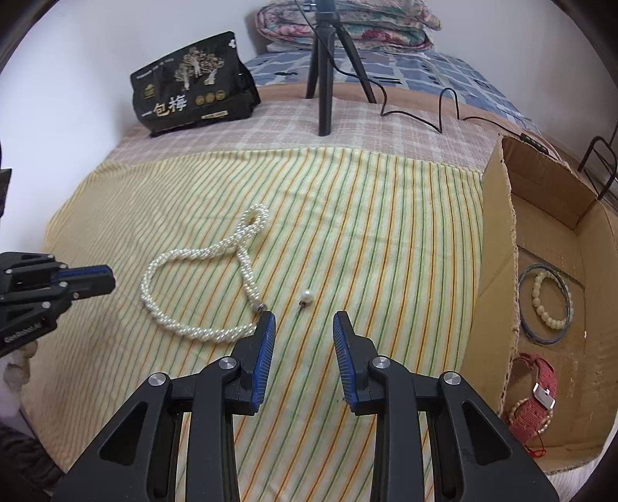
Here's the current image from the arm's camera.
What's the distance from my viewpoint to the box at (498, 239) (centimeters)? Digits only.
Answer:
11.9
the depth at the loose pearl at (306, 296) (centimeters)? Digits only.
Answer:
15.6
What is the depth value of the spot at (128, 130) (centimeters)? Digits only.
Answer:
40.0
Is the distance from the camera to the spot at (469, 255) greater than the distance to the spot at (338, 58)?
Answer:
no
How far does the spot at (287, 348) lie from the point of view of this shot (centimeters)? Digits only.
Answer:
14.1
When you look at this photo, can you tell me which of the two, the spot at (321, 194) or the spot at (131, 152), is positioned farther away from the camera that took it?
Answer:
spot at (131, 152)
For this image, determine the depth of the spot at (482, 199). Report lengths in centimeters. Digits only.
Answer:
18.3
